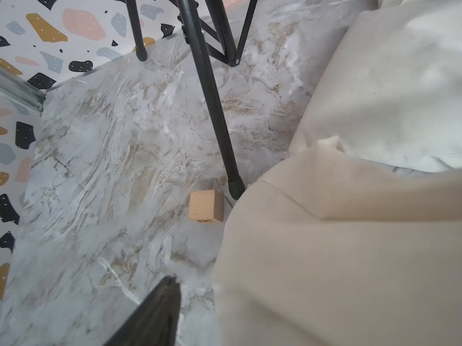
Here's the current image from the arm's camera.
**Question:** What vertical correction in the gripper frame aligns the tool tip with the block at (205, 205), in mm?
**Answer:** It's 52 mm down.

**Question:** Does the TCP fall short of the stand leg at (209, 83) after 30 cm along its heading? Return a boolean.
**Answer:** false

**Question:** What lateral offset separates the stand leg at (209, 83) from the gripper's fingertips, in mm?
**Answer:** About 28 mm to the left.

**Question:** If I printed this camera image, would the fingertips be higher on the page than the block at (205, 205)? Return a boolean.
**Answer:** False.

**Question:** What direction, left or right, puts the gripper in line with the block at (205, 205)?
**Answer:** Going by the photo, left.

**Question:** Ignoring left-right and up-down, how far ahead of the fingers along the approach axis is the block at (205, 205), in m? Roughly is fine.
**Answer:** 0.12 m forward.

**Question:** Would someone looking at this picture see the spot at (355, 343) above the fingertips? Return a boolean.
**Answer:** False.

